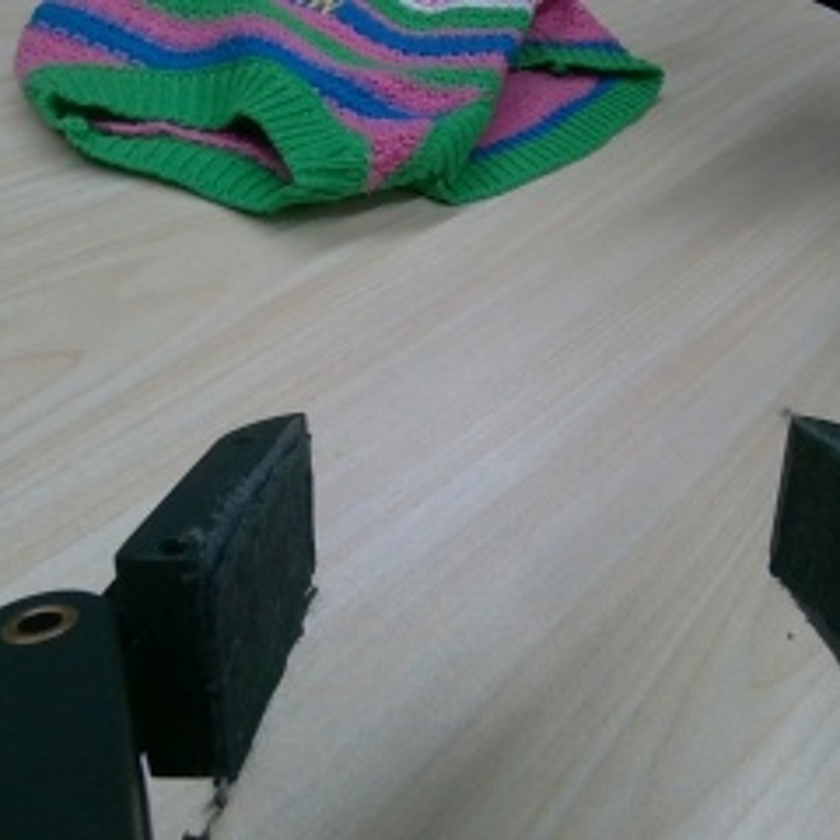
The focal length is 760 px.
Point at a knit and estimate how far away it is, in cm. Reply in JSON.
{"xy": [281, 103], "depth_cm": 23.8}
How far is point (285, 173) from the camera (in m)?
0.237
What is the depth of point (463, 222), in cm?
24.9
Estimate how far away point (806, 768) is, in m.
0.151
